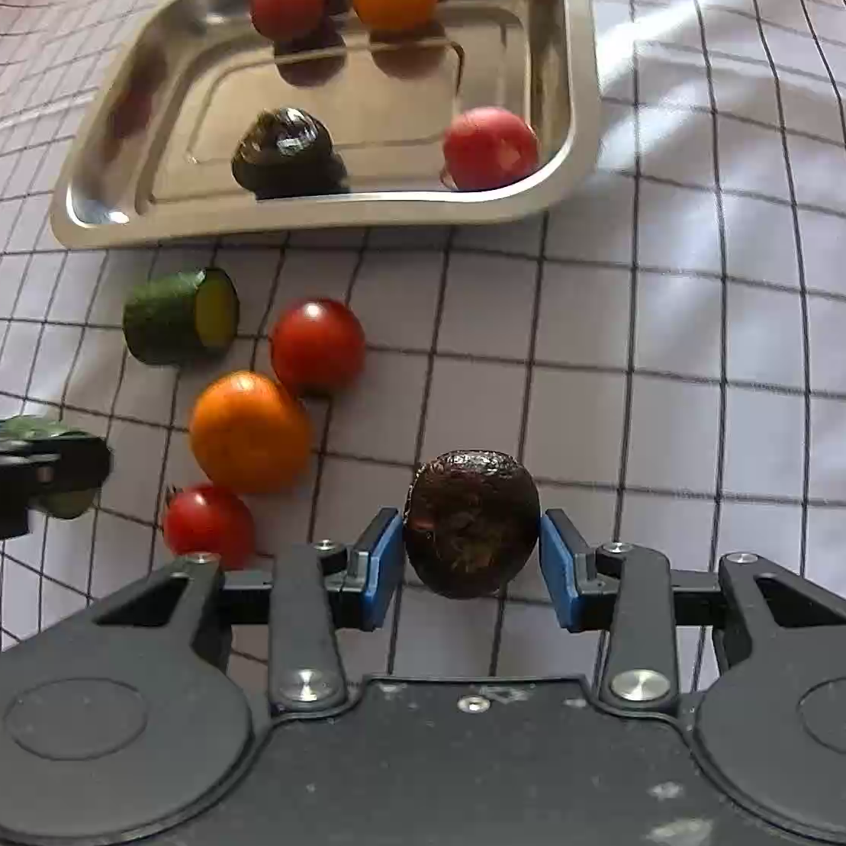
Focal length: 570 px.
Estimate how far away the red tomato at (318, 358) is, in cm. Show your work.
Actual span ≈ 3.2 cm
Opposite edges: (318, 299), (318, 392)
Span in pixels = 392 - 299 = 93 px
Depth = focal length × actual span / span in pixels = 570 × 3.2 / 93 = 19.6 cm
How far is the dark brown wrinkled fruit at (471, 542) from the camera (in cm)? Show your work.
Actual span ≈ 3.9 cm
Opposite edges: (471, 450), (471, 597)
Span in pixels = 597 - 450 = 147 px
Depth = focal length × actual span / span in pixels = 570 × 3.9 / 147 = 15.1 cm
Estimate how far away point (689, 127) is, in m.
0.218
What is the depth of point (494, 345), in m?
0.206
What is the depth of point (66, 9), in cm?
32.8
